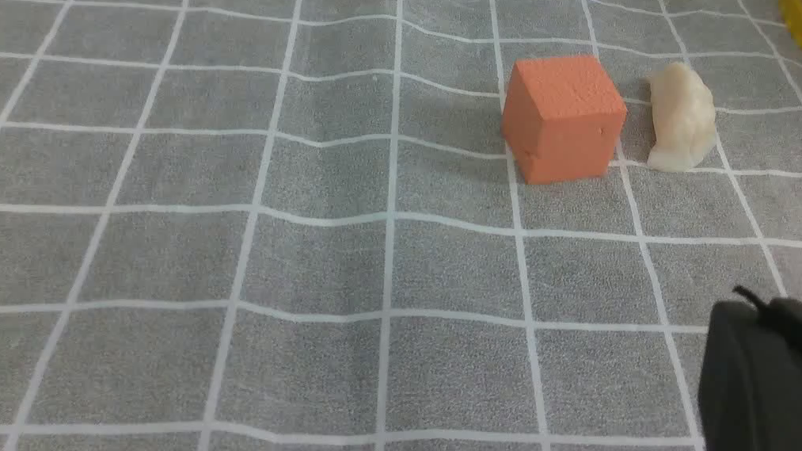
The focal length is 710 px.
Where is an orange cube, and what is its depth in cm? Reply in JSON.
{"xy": [564, 112], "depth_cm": 26.7}
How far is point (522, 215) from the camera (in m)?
0.276
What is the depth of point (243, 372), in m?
0.217
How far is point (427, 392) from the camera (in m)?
0.221
